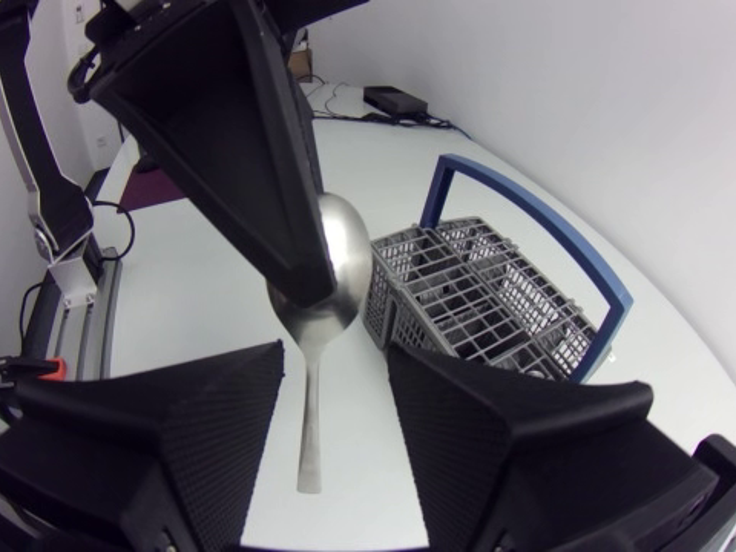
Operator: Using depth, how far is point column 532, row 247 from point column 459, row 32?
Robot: approx. 68.6 centimeters
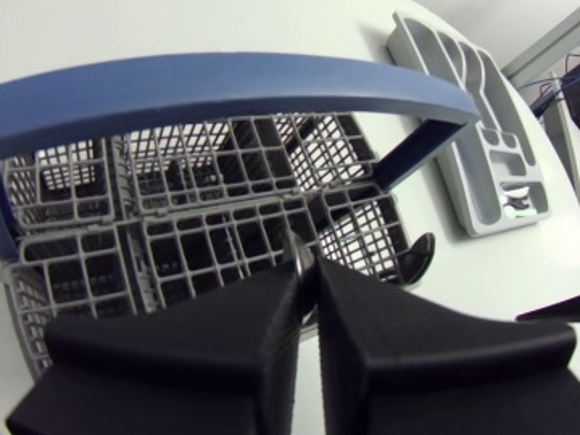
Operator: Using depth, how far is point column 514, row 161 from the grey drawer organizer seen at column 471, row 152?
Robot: approx. 13.0 centimeters
